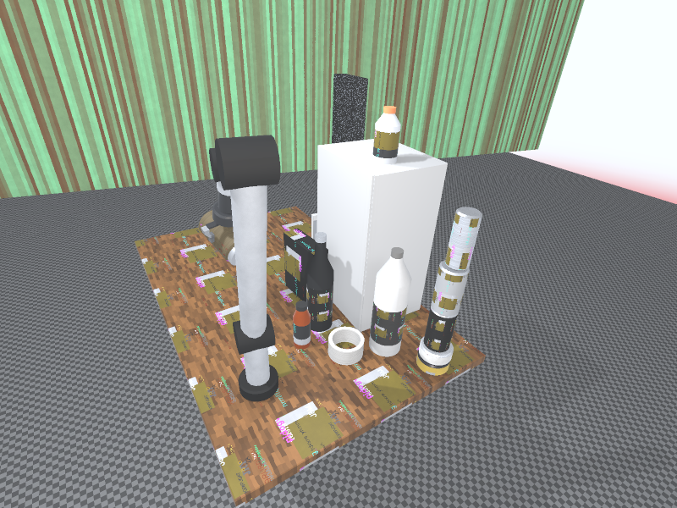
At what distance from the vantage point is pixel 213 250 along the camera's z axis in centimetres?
147.9

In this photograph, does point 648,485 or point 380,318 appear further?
point 648,485

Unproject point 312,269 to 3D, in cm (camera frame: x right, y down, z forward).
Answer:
(-6.9, 4.2, 101.9)

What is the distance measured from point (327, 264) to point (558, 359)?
168.1 cm

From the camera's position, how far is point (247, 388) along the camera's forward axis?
0.892 m

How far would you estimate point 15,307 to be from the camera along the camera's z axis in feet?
7.355

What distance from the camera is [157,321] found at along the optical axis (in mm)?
2190

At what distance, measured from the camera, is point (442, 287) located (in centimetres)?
86.4

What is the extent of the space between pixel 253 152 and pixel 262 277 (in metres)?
0.255

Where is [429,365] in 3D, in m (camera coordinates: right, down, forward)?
(0.232, 0.284, 0.976)

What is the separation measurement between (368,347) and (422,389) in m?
0.186

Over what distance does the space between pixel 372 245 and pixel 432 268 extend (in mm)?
1903

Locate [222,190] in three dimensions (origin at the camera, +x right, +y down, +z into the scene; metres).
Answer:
(-0.265, -0.144, 0.872)

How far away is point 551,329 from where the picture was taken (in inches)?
88.96

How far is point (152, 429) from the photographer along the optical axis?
161.9 cm

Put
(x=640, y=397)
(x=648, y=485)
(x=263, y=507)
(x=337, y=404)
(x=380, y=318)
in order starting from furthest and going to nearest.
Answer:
(x=640, y=397) → (x=648, y=485) → (x=263, y=507) → (x=380, y=318) → (x=337, y=404)

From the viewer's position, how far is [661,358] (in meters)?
2.093

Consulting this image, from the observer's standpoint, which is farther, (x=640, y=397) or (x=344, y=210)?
(x=640, y=397)

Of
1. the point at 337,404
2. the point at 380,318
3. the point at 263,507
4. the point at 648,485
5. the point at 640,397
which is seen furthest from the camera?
the point at 640,397

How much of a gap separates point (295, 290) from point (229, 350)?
11.71 inches

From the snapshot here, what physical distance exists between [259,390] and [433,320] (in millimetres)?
444

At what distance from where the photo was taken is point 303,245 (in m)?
1.132

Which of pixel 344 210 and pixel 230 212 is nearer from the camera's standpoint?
pixel 230 212
